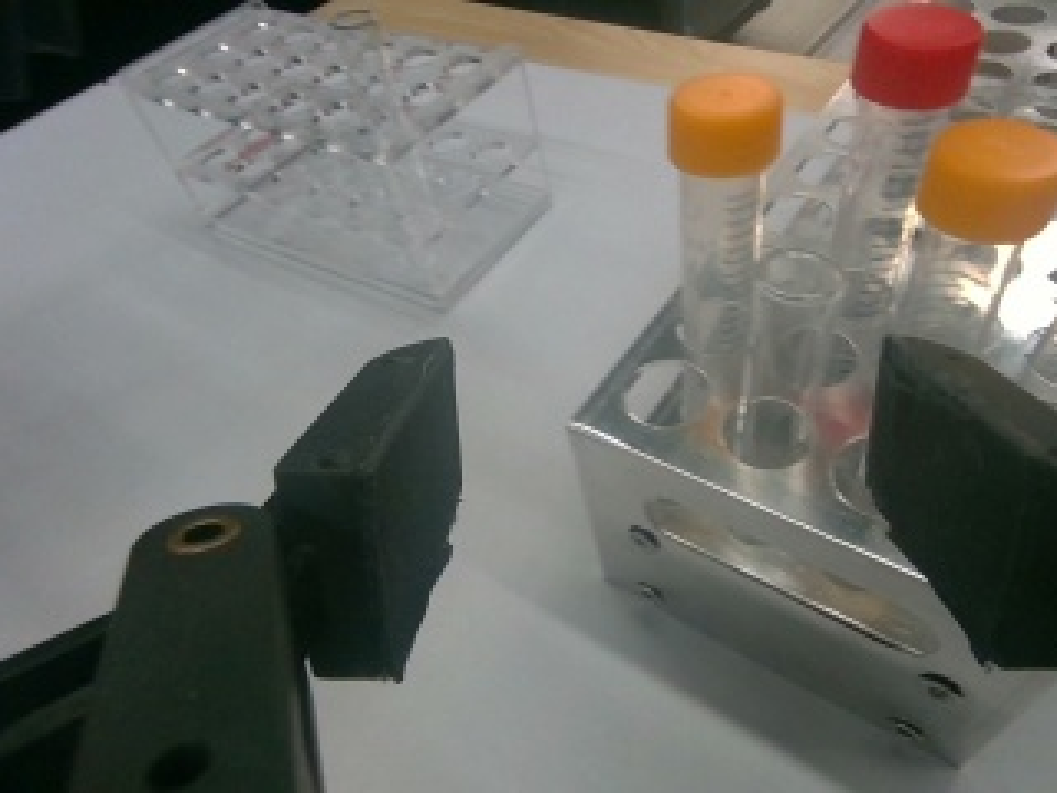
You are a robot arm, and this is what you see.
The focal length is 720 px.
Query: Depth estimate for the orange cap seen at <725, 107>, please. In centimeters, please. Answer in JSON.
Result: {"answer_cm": 12.6}
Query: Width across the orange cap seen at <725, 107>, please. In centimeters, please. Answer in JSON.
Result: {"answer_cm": 1.9}
